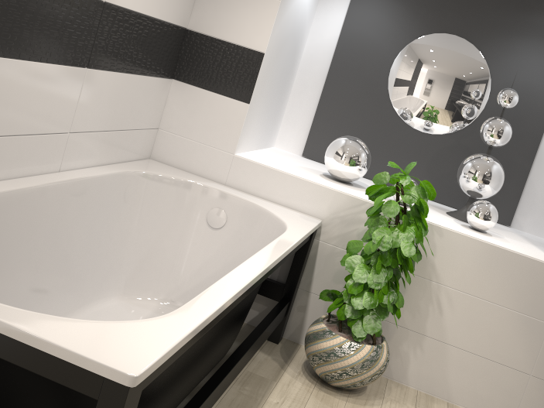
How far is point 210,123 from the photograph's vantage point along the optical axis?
3661 millimetres

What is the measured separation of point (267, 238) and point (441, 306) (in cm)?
95

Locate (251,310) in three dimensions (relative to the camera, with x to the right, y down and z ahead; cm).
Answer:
(-11, 57, 373)

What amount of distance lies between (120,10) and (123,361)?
1838 mm

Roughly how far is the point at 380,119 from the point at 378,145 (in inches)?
6.3

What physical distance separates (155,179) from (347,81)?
1.47 meters

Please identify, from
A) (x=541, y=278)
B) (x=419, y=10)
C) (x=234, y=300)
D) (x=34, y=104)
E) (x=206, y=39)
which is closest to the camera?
(x=234, y=300)

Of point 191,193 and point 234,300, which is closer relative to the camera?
point 234,300

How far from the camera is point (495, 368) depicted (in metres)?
3.45

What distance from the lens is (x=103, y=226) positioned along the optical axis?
3.23 metres

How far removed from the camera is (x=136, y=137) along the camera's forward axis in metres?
3.51

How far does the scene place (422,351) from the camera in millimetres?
3530

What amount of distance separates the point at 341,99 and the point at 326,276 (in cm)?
125

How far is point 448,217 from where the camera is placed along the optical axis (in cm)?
375

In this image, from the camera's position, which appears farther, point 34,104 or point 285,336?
point 285,336

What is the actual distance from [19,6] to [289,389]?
196 centimetres

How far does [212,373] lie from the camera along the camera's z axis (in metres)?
3.09

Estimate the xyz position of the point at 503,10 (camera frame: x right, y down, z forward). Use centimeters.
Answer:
(138, -115, 397)

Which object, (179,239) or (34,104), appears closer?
(34,104)

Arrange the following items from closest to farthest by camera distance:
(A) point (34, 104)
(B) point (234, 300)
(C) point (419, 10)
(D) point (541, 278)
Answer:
1. (B) point (234, 300)
2. (A) point (34, 104)
3. (D) point (541, 278)
4. (C) point (419, 10)

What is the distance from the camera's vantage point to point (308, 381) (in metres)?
3.30

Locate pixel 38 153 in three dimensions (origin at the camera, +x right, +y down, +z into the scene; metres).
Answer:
(-0.91, -0.20, 2.72)

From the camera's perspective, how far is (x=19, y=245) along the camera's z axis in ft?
8.56
